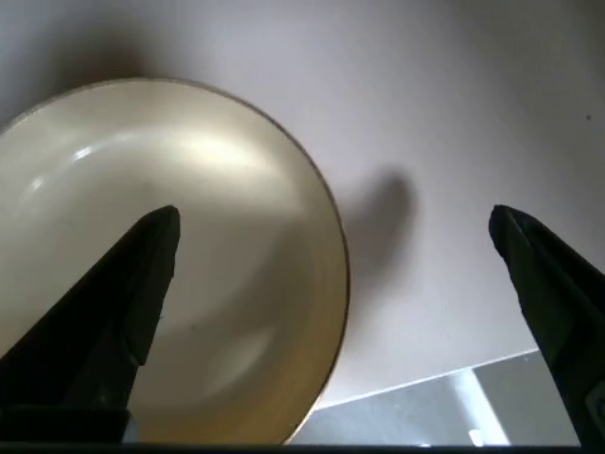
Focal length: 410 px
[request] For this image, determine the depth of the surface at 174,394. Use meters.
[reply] 0.154 m
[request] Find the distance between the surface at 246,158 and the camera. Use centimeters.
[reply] 16.0 cm
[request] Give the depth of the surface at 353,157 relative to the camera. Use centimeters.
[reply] 16.3 cm
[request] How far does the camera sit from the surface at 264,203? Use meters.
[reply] 0.161 m
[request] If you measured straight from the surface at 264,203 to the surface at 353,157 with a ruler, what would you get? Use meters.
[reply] 0.040 m
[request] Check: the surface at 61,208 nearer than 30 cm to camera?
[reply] yep
